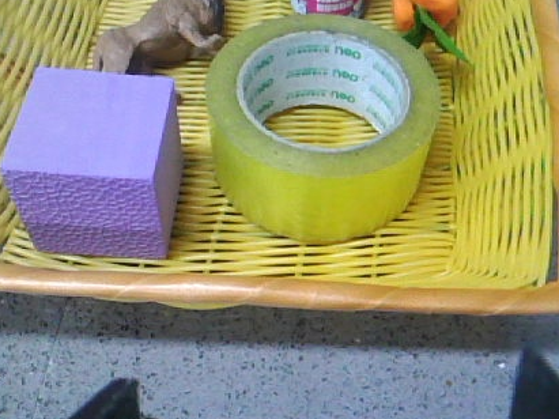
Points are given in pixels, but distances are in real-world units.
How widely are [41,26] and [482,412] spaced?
309 millimetres

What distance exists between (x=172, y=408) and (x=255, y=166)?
0.357ft

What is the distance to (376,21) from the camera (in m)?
0.43

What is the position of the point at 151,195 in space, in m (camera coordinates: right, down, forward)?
(-0.053, -0.006, 0.280)

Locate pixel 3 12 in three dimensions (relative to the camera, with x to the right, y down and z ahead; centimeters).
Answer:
(-14.6, -10.4, 37.2)

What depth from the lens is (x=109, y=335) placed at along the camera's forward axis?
1.003ft

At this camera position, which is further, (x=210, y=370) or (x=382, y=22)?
(x=382, y=22)

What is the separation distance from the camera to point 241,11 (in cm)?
43.6

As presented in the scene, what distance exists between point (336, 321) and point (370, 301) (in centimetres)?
7.1

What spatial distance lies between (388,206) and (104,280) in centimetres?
13.4

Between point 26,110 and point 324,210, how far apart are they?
0.13 m

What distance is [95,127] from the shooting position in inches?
11.25

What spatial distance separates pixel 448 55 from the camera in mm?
408

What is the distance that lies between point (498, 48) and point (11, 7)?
261 mm

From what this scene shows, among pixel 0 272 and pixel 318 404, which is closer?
pixel 0 272

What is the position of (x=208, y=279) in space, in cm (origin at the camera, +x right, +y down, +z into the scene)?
(-2.6, 2.6, 24.4)

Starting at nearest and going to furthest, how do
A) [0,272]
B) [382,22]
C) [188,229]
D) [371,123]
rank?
1. [0,272]
2. [188,229]
3. [371,123]
4. [382,22]

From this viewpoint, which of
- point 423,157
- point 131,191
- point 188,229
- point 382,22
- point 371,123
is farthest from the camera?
point 382,22

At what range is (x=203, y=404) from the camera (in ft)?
0.93

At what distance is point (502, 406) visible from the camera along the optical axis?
0.28 meters

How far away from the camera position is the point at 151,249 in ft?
1.02

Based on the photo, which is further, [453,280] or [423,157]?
[423,157]

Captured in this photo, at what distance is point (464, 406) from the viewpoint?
0.920ft
